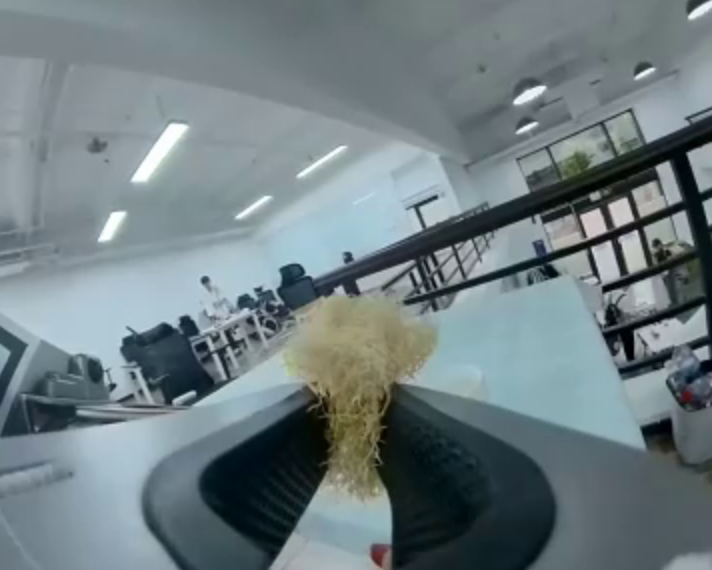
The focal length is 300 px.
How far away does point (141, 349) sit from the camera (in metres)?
2.47

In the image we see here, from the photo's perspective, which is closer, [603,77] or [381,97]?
[381,97]

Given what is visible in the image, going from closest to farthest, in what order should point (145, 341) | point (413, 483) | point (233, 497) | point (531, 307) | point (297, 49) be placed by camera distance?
1. point (233, 497)
2. point (413, 483)
3. point (531, 307)
4. point (297, 49)
5. point (145, 341)

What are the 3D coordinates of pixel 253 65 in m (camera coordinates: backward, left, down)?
(-1.414, 0.601, -1.246)

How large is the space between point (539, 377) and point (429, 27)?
4111 millimetres

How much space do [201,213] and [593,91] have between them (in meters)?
8.01

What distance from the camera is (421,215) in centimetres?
524.2

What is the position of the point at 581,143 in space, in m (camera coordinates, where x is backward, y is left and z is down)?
(-4.776, -4.509, -2.695)

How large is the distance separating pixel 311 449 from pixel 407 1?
3.90 metres

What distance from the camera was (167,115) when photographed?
293.4 cm

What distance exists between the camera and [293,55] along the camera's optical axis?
1.70 meters

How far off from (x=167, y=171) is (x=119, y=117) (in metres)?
1.44

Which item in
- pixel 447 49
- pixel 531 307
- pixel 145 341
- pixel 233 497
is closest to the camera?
pixel 233 497

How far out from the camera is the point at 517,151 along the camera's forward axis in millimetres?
5381

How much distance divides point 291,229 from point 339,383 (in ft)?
19.51

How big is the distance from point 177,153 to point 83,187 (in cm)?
155.5

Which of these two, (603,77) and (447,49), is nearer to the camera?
(447,49)

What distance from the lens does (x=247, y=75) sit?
140.9 centimetres

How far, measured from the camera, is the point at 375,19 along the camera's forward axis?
8.589ft

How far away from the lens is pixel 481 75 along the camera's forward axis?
4.09 m

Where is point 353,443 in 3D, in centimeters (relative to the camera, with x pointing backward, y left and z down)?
(-10.4, 0.1, 5.6)

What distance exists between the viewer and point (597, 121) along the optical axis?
4502 mm
